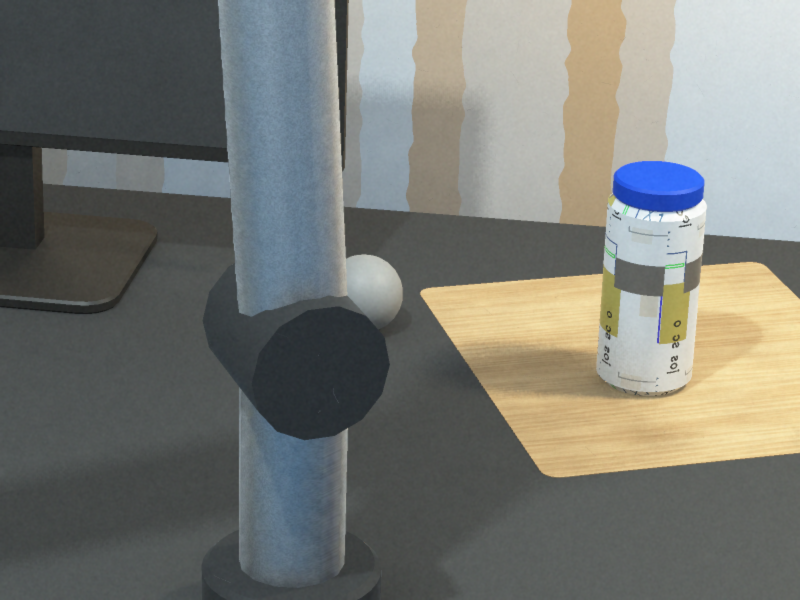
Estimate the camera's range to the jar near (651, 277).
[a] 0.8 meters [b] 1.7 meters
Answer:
b
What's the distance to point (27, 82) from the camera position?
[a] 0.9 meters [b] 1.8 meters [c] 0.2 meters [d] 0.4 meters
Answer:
b
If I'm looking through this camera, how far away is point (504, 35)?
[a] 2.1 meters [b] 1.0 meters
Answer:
a
